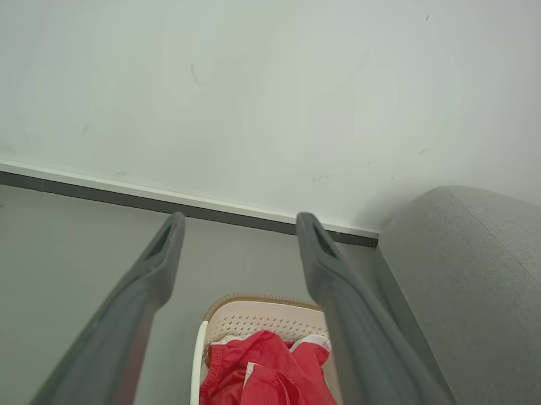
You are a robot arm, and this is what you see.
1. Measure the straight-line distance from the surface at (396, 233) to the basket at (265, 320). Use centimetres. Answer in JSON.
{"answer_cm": 42.4}
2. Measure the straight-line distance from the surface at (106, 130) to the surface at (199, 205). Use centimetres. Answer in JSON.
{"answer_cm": 28.2}
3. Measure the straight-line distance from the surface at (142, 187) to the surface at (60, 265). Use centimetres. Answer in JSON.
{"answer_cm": 25.3}
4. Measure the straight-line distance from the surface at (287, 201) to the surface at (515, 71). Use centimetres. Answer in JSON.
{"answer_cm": 59.8}
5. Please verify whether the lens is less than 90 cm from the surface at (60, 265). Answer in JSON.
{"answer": true}
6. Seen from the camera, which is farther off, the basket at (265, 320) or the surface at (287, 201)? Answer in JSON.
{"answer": "surface at (287, 201)"}
